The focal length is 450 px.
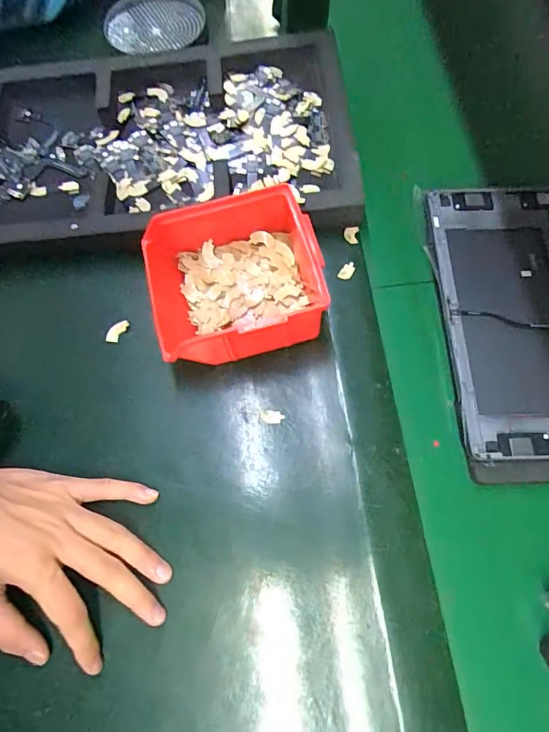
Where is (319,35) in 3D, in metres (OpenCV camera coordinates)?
(0.045, -0.331, 0.454)

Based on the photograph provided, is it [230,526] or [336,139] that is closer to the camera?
[230,526]

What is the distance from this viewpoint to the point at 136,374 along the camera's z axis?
1.297ft

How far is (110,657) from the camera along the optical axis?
316 mm

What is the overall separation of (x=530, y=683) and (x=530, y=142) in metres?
0.652

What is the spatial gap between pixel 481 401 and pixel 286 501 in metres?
0.175

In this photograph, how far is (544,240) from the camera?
41.1 cm

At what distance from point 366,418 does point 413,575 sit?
4.64 inches

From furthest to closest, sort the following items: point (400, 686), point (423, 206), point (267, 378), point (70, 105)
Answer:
point (70, 105), point (423, 206), point (267, 378), point (400, 686)

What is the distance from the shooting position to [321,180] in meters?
0.431

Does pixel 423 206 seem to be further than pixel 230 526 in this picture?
Yes

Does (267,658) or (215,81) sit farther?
(215,81)

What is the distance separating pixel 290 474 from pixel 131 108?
41.0 cm

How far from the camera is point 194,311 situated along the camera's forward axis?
397 millimetres

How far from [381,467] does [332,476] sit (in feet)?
0.126

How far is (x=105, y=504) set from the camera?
0.346 m

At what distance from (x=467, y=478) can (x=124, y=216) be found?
1.203 ft

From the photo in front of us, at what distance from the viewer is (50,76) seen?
47.9 centimetres

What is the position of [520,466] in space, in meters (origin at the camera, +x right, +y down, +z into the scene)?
(0.188, 0.077, 0.347)

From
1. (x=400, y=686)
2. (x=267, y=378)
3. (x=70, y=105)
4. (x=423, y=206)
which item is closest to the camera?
(x=400, y=686)

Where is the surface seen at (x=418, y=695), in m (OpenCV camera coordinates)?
(0.096, 0.219, 0.302)

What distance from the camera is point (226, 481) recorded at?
13.98 inches

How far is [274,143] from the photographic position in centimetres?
44.7
